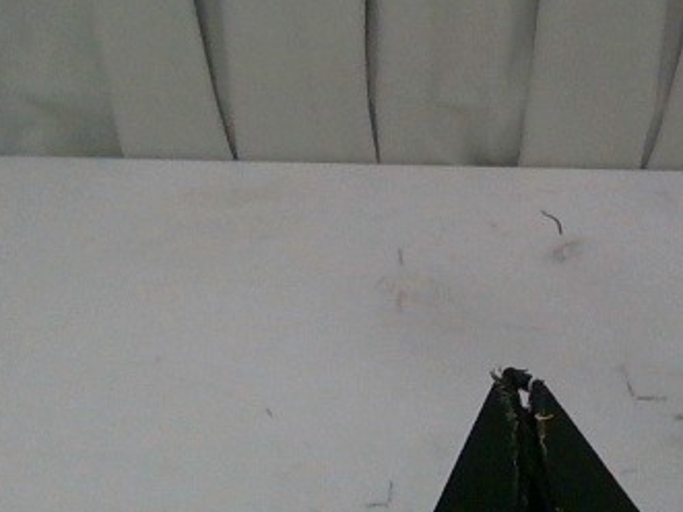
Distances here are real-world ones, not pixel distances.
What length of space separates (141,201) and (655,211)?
0.408m

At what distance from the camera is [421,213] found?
0.641 m

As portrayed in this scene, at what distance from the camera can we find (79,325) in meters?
0.551

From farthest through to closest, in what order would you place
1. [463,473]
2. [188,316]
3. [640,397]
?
[188,316] → [640,397] → [463,473]

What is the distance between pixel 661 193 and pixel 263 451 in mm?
397

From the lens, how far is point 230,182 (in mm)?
692

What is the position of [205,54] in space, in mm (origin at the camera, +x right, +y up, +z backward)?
(-106, 158, -652)

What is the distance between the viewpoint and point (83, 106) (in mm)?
707

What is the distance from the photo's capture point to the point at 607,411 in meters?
0.458

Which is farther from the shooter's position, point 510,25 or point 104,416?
point 510,25

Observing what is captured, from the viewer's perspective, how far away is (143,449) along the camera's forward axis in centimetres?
45.9

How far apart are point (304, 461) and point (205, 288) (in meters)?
0.174

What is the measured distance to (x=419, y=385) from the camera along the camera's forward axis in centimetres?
48.5

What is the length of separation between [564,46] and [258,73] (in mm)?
239

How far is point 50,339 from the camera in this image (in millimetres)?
541

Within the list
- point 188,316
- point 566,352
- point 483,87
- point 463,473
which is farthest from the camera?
point 483,87

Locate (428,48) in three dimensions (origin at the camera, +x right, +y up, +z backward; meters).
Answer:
(0.067, 0.160, -0.623)

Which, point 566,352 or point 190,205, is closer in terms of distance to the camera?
point 566,352

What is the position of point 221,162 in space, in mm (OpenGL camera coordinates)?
(-102, 82, -723)

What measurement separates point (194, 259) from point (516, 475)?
1.765 ft

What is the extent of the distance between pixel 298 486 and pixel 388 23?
0.347 m

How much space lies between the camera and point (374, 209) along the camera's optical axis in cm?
64.9

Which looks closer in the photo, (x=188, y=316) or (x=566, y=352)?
(x=566, y=352)
